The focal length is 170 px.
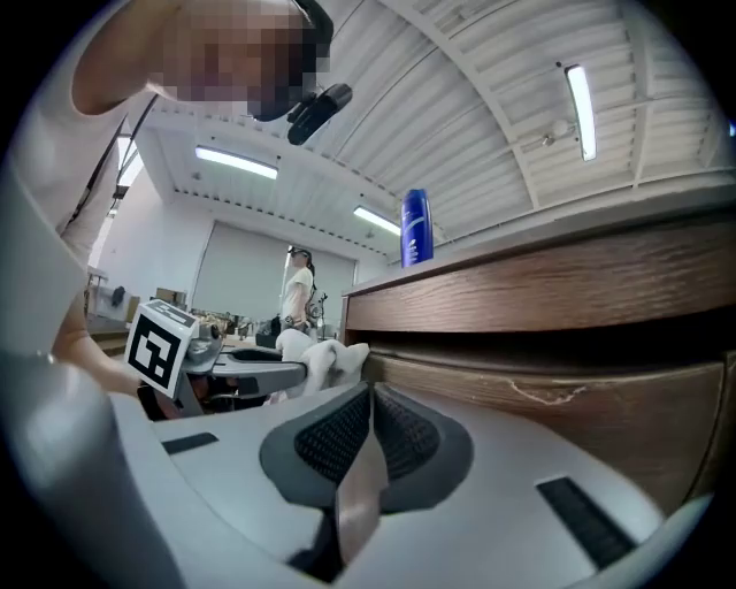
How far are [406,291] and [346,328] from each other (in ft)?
0.42

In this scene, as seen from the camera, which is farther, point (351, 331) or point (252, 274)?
point (252, 274)

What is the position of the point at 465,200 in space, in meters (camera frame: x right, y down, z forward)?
(1.668, -1.669, 2.651)

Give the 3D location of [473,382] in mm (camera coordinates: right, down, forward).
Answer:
(76, 67, 111)

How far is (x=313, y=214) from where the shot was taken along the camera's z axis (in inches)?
134.39

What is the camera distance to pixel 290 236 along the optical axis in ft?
11.99

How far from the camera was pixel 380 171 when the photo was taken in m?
2.28

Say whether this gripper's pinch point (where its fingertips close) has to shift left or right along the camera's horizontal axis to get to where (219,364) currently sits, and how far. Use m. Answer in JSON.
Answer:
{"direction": "left", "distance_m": 0.156}

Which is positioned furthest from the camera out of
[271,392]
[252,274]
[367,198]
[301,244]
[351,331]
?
[301,244]

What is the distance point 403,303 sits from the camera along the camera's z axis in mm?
182

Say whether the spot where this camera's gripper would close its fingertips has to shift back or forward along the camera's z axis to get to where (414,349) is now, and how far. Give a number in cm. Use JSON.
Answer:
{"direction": "forward", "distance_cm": 7.1}

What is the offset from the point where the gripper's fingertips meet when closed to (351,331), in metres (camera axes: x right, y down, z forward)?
(-0.025, 0.006, 0.160)

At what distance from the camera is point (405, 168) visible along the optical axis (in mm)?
2183

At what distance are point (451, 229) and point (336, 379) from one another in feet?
13.48

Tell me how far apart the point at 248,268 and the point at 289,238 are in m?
1.14

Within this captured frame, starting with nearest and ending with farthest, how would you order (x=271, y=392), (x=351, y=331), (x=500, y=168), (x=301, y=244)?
(x=271, y=392), (x=351, y=331), (x=500, y=168), (x=301, y=244)

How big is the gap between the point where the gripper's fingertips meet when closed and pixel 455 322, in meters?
0.08

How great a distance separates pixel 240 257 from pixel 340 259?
2466 mm

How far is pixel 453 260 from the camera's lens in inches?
5.40

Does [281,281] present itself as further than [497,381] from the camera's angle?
Yes

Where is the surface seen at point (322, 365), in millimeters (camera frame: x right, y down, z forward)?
(-56, 81, 185)

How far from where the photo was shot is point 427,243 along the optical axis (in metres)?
0.26

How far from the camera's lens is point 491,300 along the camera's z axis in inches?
4.33

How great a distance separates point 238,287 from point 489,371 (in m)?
4.31

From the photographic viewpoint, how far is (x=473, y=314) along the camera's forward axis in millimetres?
120

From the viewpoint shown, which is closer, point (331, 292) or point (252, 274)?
point (252, 274)

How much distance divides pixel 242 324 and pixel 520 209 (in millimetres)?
5729
